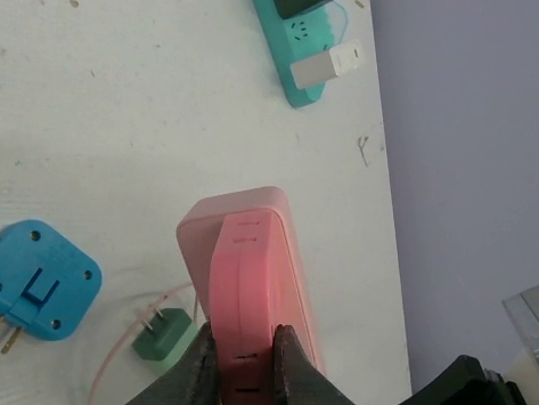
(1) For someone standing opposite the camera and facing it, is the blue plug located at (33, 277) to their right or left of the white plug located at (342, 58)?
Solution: right
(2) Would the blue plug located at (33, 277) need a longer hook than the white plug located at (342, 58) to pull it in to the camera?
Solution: no
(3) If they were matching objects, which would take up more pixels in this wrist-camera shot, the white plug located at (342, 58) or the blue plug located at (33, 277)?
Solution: the blue plug
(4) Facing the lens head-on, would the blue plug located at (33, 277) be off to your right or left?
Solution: right
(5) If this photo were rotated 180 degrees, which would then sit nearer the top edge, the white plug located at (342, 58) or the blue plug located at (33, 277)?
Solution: the blue plug
